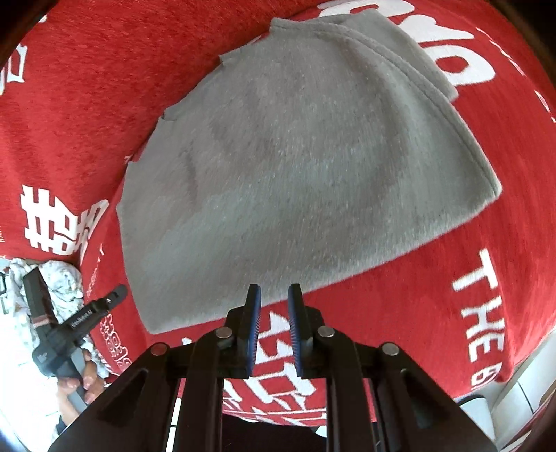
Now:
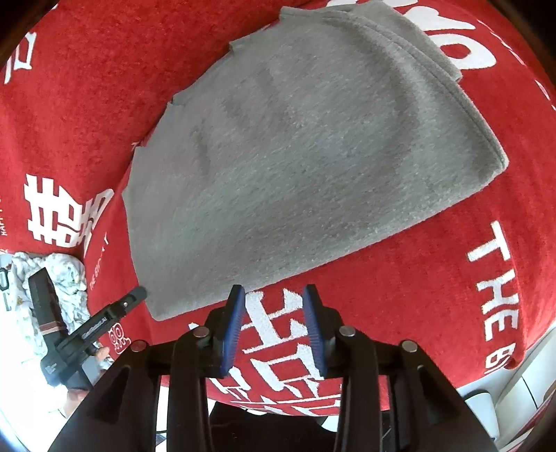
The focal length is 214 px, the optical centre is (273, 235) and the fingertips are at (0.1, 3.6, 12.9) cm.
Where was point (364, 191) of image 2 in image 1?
[347, 222]
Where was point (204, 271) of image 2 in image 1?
[196, 292]
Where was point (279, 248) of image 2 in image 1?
[264, 276]
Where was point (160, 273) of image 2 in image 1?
[153, 289]
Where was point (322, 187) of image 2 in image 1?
[306, 217]
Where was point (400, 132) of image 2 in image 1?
[388, 161]
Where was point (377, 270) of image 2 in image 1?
[359, 299]
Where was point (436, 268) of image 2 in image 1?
[420, 297]
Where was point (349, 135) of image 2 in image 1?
[335, 164]
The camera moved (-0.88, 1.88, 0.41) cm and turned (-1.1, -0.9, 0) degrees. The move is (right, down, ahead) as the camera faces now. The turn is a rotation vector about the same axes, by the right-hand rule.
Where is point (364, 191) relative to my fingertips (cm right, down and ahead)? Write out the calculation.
Match in image 1: (347, 222)
Lens distortion: too large to triangulate
Depth by eye ~ 13.1 cm
Right of the camera ~ 6.0 cm
Down from the camera ~ -2.9 cm
Offset = (right, down, depth) - fingertips = (6.0, -2.9, 13.1) - (0.1, 3.6, 12.9) = (5.9, -6.5, 0.2) cm
Is that point where the fingertips would close? no
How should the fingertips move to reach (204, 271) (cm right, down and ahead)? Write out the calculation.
Match in image 1: (196, 292)
Lens distortion: too large to triangulate
Depth by eye ~ 20.4 cm
Right of the camera ~ -6.8 cm
Down from the camera ~ 3.6 cm
Offset = (right, down, depth) - fingertips = (-6.8, 3.6, 20.4) - (0.1, 3.6, 12.9) = (-6.9, 0.0, 7.5) cm
Is that point where the fingertips would close? no
